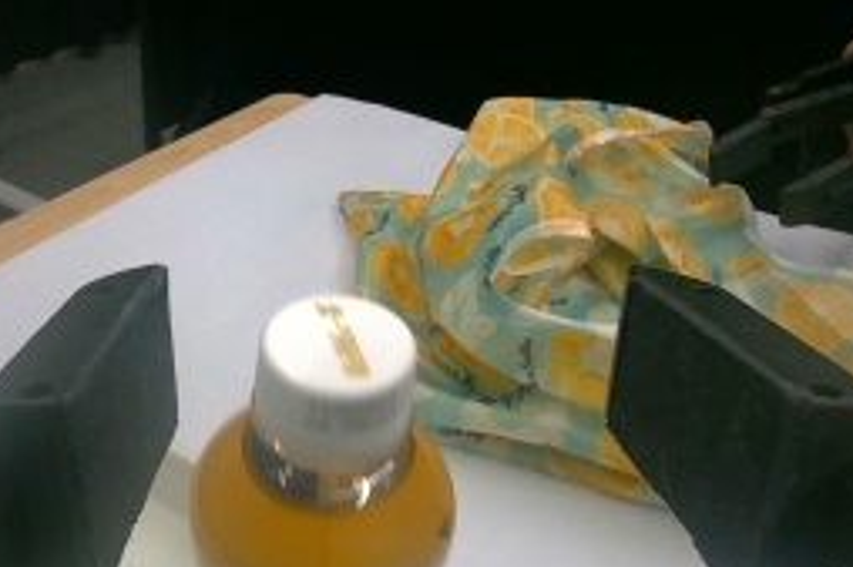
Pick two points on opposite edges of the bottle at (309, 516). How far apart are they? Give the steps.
Actual span ≈ 5.6 cm
Endpoints: (193, 516), (455, 516)
Span in pixels = 455 − 193 = 262 px
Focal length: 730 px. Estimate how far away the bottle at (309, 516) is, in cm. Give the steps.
Distance = focal length × actual span ÷ span in pixels = 730 × 5.6 ÷ 262 = 15.6 cm
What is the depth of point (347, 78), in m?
1.55
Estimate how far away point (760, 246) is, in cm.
40.6
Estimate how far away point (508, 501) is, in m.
0.33
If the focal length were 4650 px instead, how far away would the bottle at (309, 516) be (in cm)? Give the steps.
Distance = focal length × actual span ÷ span in pixels = 4650 × 5.6 ÷ 262 = 99.4 cm
